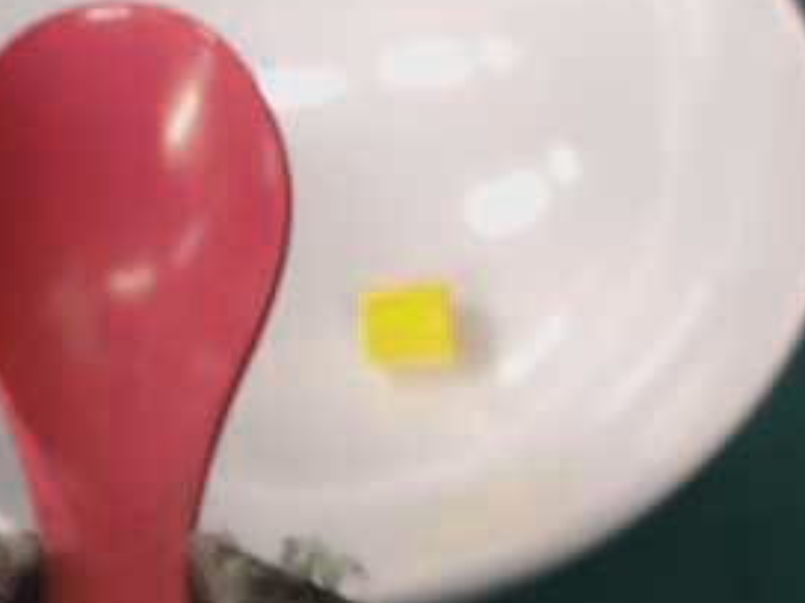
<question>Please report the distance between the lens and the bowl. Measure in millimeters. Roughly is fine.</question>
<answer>332</answer>
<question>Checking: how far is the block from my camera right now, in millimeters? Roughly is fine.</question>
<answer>338</answer>
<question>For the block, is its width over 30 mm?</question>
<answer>no</answer>
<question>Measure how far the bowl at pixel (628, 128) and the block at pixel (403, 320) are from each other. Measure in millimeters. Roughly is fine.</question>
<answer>51</answer>
